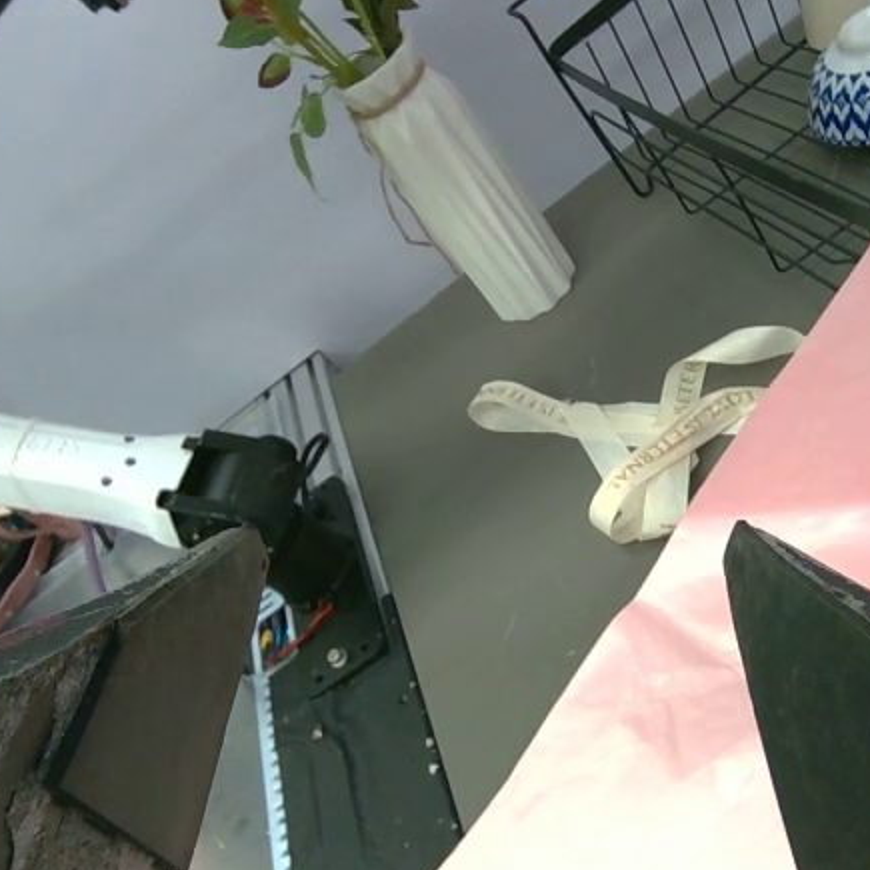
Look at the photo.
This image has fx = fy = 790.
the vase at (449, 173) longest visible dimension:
0.23 m
